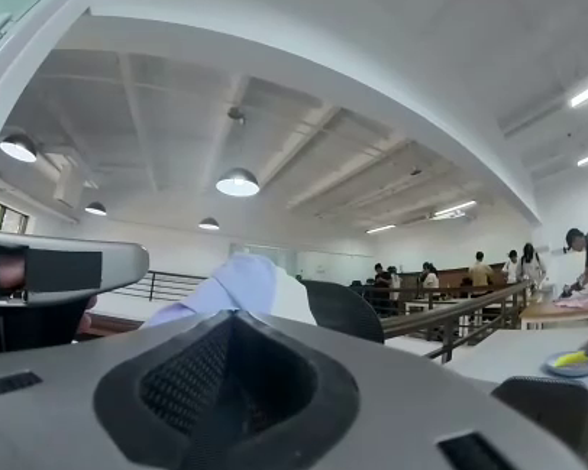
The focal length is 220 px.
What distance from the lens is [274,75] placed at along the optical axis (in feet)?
3.085

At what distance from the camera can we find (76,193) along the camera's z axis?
8.693 feet

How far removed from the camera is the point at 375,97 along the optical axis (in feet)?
3.696

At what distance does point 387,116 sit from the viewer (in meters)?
1.286

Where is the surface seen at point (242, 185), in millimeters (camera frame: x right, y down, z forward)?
(-579, -561, 2412)

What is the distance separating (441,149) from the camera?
5.441 feet

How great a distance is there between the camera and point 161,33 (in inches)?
23.30

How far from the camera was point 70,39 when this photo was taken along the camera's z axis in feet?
1.397

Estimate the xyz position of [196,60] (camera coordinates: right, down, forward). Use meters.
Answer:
(-0.433, -0.839, 0.772)

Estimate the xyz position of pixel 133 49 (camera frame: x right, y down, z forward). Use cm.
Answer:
(-71.2, -86.7, 62.1)

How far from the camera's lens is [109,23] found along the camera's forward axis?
1.487ft

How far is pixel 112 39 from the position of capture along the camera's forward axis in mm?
528
